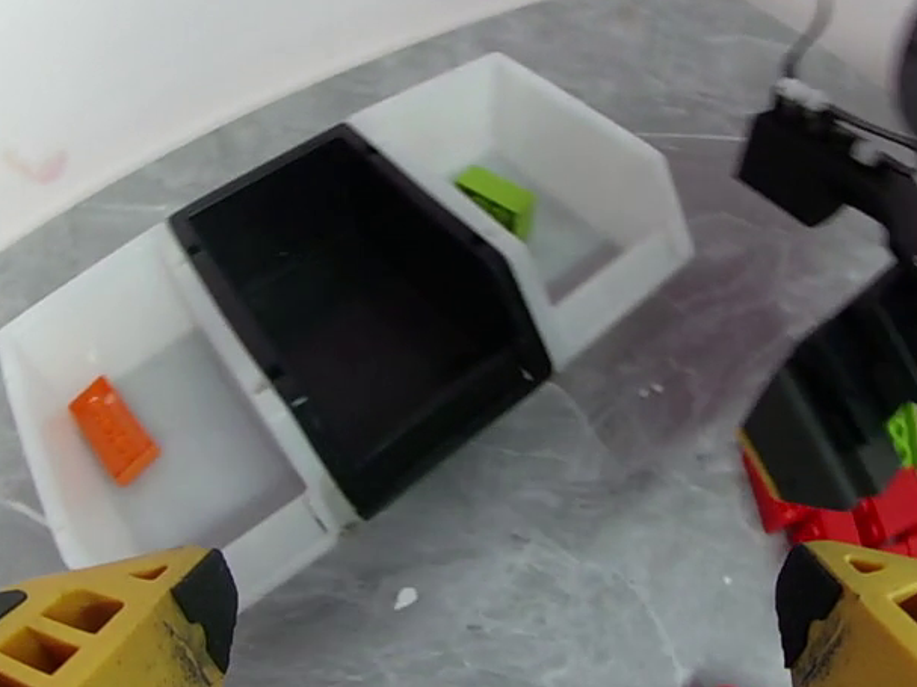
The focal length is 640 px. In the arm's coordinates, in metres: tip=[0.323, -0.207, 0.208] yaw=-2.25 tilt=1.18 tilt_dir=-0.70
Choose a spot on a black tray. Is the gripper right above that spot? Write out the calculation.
Black tray: at (360, 311)
Going straight down, the gripper lands at: (490, 673)
Offset right in the image ≈ -0.078 m
Offset up in the image ≈ 0.198 m
Image right, in the arm's axes = (cos(yaw), sin(yaw)) = (cos(-2.25), sin(-2.25)) = (-0.628, -0.778)
Image up, in the arm's axes = (-sin(yaw), cos(yaw)) = (0.778, -0.628)
Move = offset right × image right + offset up × image up = -0.078 × (-0.628, -0.778) + 0.198 × (0.778, -0.628) = (0.203, -0.064) m
Target = tip + move = (0.323, -0.207) + (0.203, -0.064) = (0.526, -0.271) m
Length of the move = √(0.203² + (-0.064)²) = 0.213 m
Lined up (within 0.02 m)? 0.213 ≥ 0.02, so no
